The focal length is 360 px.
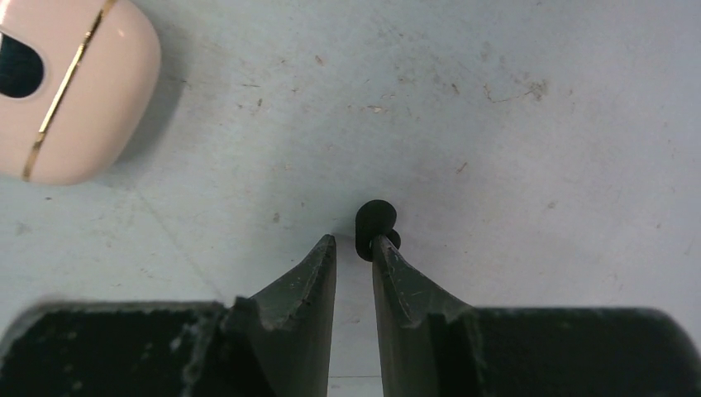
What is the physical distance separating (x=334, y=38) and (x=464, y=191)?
0.315 ft

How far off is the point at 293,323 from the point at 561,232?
0.686 feet

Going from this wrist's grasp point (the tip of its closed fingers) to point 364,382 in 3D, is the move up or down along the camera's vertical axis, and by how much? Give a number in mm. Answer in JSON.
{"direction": "down", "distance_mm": 81}

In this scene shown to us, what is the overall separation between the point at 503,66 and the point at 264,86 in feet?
0.355

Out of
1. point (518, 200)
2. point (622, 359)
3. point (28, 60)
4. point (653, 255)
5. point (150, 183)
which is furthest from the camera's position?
point (653, 255)

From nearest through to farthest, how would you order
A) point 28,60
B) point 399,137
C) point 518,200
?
point 28,60
point 399,137
point 518,200

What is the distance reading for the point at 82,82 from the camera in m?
0.082

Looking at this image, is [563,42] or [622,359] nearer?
[622,359]

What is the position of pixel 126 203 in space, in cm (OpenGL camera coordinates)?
(-7.4, -0.1, -11.6)

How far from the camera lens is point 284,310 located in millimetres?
75

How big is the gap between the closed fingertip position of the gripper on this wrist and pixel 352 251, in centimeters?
1.1

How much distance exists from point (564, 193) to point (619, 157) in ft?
0.164

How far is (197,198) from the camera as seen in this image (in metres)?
0.124

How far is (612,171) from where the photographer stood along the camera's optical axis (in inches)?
8.80

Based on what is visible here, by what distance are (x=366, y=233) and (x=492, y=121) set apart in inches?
3.20

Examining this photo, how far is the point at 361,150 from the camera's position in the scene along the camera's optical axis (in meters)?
0.145

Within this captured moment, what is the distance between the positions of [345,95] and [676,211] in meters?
0.299

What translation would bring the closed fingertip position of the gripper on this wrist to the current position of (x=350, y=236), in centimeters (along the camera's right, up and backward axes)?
(0.0, 0.2, -0.7)

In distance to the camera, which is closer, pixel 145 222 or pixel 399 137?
pixel 145 222

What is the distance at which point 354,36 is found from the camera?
12.9 centimetres

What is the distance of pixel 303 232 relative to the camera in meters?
0.146

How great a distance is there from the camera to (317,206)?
14.5 centimetres

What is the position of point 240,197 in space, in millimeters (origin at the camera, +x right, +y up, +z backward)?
(-42, 1, -131)

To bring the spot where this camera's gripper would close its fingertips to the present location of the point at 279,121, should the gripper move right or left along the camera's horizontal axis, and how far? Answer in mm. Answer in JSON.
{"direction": "left", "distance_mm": 26}

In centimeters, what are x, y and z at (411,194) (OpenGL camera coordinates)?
(2.6, 0.2, -16.3)

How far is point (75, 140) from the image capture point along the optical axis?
3.41 inches
